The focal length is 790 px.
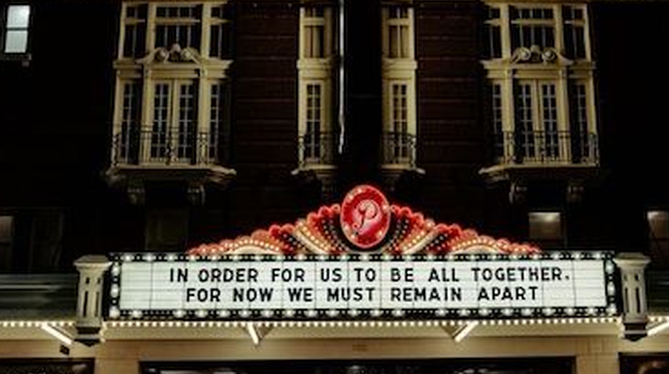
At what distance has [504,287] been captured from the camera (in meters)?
14.7

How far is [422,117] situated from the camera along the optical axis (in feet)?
62.9

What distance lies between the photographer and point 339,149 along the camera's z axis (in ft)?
59.5

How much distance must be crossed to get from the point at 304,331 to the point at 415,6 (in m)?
8.51

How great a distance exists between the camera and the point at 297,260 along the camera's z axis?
1475cm

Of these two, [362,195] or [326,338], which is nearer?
[362,195]

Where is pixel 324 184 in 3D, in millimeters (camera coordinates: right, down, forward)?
(-227, -57, 18224)

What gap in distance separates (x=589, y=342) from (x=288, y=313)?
24.1 feet

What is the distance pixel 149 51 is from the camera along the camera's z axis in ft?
63.6

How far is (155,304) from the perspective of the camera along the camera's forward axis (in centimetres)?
1468

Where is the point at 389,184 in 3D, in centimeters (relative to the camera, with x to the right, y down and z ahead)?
(129, -6, 1827)

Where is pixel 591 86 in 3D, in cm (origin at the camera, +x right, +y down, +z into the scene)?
(629, -246, 1929)

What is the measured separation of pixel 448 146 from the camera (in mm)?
19032

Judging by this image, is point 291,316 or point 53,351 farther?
point 53,351

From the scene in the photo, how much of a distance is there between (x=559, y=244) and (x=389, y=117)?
504 cm

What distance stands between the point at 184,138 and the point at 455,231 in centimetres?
732

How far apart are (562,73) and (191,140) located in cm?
912

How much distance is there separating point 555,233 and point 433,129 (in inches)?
150

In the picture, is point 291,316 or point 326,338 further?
point 326,338

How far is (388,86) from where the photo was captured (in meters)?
19.4

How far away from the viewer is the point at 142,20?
65.1 feet
